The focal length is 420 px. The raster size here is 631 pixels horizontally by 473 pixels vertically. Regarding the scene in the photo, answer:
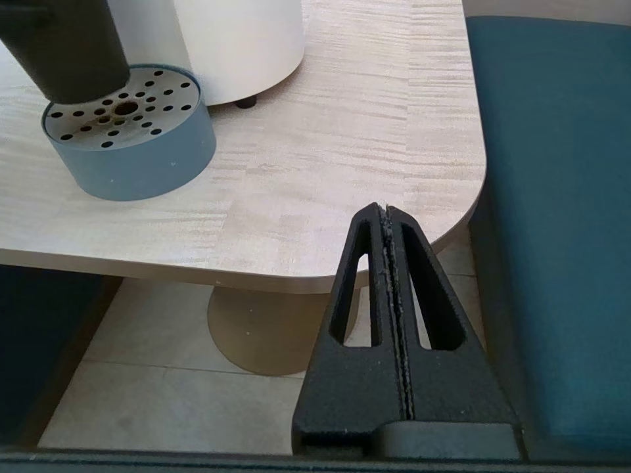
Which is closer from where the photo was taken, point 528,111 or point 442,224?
point 442,224

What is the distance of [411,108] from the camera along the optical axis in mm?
386

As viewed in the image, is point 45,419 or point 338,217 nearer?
point 338,217

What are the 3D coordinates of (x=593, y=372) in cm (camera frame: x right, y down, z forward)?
(33.4, 16.3, 48.3)

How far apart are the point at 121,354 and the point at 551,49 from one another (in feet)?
4.101

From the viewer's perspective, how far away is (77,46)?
0.276m

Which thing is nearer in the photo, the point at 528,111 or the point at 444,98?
the point at 444,98

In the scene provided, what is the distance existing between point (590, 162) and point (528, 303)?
0.328 m

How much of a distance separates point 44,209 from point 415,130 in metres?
0.304

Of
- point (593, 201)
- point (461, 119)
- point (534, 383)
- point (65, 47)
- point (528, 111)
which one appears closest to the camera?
point (65, 47)

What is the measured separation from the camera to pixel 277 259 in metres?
0.289

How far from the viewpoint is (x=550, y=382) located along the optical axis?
0.492 metres

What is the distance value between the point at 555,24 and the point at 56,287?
1.312 meters

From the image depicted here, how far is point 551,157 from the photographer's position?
72.6 cm

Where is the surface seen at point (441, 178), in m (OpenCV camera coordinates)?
(0.099, -0.046, 0.327)

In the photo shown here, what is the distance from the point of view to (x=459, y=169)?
0.331 metres

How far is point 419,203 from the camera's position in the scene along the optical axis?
1.026ft

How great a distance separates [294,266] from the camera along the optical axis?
284mm

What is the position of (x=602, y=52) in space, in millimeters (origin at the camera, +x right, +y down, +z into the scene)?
(667, -429, 933)

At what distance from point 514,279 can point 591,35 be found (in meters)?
0.784

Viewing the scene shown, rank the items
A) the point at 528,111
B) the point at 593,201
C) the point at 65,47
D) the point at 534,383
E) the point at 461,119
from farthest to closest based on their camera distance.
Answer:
the point at 528,111, the point at 593,201, the point at 534,383, the point at 461,119, the point at 65,47

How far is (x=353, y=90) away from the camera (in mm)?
415

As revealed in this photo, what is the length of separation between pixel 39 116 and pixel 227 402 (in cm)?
69.9
